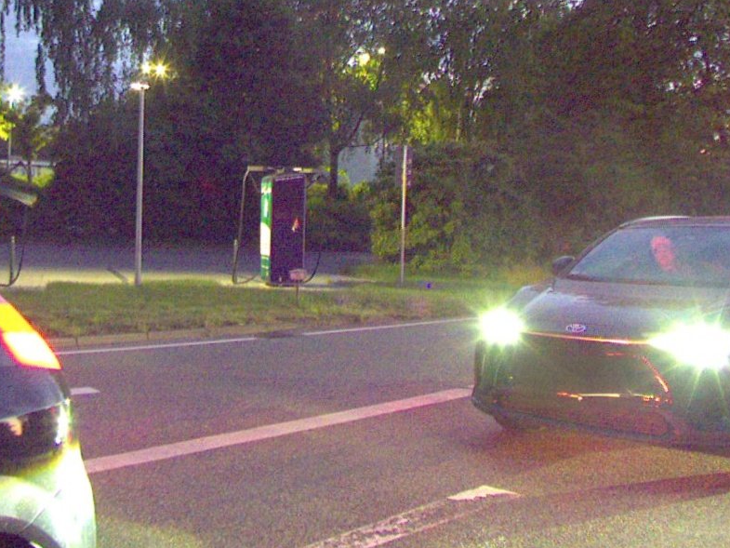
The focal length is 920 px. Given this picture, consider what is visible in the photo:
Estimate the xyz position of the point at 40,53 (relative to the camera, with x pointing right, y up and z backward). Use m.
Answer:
(-12.33, 8.12, -33.49)

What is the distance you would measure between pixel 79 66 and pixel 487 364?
31.6 meters

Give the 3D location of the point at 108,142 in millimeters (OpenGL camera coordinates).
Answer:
(-9619, 4733, -33690)

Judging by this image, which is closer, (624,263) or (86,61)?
(624,263)

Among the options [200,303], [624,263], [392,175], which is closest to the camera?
[624,263]

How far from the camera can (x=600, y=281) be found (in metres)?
7.17

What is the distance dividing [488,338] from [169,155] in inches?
1155

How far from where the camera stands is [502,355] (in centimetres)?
670

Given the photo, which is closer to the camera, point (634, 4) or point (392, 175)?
point (392, 175)

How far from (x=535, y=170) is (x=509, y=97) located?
2559 cm

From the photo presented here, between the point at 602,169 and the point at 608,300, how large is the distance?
2384 cm

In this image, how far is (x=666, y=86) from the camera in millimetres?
33104

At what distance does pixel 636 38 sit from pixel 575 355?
3117 cm

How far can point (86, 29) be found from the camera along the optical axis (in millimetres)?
34340

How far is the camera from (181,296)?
51.5 feet

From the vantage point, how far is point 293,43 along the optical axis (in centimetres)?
3592

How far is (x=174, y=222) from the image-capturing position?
3476 cm

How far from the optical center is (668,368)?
5.98 meters

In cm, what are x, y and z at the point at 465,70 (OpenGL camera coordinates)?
(565, 1148, -5611)

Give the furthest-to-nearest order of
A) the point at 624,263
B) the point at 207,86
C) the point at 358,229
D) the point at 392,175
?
the point at 358,229, the point at 207,86, the point at 392,175, the point at 624,263

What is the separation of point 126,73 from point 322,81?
7.75 m

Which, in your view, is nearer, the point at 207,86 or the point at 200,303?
the point at 200,303

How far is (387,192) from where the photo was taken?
2445 centimetres
